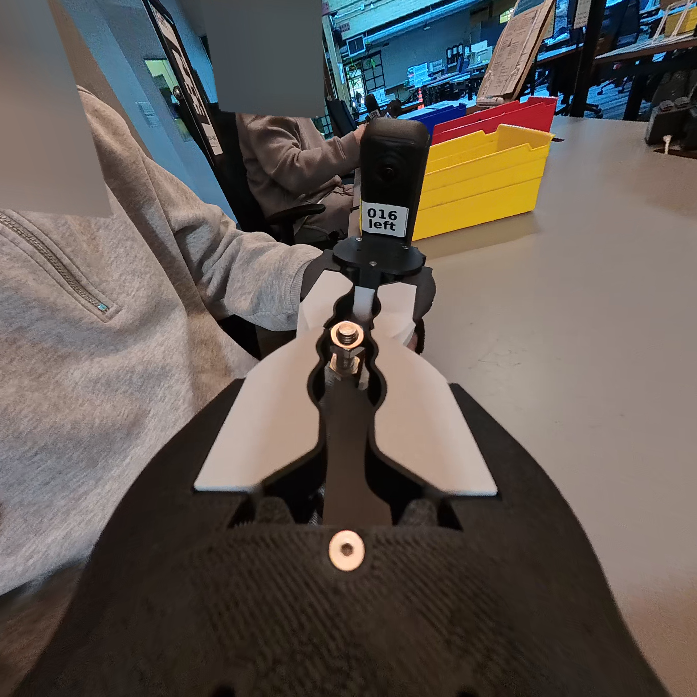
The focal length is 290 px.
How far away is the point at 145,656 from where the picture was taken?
39mm

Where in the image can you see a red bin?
[501, 117]

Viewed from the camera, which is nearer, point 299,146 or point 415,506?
point 415,506

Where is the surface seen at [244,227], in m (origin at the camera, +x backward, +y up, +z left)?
(-0.937, 0.387, 0.334)

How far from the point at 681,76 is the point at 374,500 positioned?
147.57 inches

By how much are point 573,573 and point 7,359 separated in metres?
0.276

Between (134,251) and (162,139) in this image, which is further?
(162,139)

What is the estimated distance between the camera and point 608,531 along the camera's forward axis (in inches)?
6.31

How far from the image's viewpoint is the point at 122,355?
0.778 feet

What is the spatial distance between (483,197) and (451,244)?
0.281 ft

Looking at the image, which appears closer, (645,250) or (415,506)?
(415,506)

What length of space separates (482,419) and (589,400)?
0.197 meters

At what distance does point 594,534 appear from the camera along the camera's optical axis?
161 millimetres

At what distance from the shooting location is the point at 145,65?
3408 mm

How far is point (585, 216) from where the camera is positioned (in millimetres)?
428

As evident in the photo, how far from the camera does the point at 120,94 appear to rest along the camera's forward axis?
3028mm

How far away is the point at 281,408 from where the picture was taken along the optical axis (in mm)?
84

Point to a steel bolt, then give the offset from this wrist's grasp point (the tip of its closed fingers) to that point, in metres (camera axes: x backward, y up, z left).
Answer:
(346, 335), offset (0.010, -0.001, 0.001)

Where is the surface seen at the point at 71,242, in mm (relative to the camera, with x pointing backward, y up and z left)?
(-219, 80, 208)
